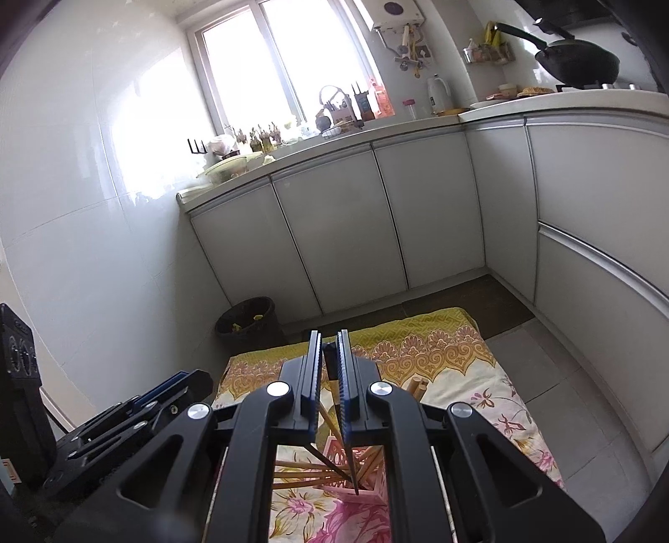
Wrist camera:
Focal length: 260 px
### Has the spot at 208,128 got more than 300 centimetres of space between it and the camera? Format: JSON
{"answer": false}

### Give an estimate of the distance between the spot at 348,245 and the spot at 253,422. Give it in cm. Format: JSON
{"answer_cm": 98.9}

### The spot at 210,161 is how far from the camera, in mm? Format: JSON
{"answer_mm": 1286}

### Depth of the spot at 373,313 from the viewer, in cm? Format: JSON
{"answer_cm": 117.8}

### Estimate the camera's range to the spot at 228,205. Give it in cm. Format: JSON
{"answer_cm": 95.7}

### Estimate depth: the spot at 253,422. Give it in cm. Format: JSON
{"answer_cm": 6.3}

